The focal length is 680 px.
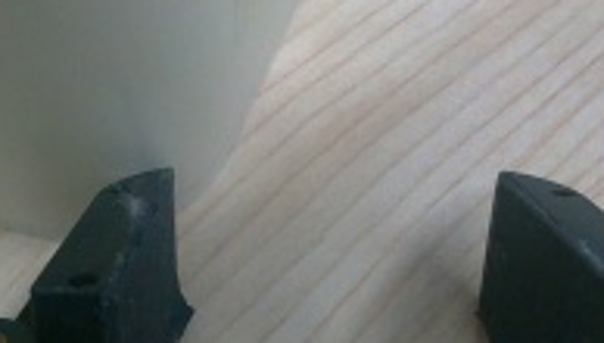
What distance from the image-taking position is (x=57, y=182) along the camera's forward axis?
9.3cm

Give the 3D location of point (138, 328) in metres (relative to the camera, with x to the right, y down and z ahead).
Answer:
(-0.019, 0.018, 0.075)

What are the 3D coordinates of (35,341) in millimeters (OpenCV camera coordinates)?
(-27, 17, 65)

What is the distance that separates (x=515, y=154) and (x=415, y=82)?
0.023m

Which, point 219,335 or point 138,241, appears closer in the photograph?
point 138,241

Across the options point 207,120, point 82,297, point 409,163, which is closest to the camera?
point 82,297

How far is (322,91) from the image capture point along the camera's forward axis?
13.0cm

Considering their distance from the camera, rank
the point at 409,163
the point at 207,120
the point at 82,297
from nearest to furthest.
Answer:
the point at 82,297, the point at 207,120, the point at 409,163

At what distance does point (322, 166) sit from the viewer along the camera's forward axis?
121 millimetres

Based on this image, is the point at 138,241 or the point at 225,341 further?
the point at 225,341

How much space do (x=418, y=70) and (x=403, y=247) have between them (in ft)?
0.125

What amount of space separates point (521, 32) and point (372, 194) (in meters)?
0.050

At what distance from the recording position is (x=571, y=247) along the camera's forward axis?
7.6 centimetres

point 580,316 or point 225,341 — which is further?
point 225,341

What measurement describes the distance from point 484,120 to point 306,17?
0.134ft

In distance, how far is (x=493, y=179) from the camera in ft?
0.398

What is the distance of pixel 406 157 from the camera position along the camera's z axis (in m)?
0.123

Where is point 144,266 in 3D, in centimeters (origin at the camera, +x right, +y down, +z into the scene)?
(-1.8, 1.1, 7.7)

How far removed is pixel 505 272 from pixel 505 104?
49 millimetres

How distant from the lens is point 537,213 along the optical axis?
0.083 meters

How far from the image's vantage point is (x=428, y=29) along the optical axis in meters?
0.139

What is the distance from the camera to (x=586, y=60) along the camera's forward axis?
136mm
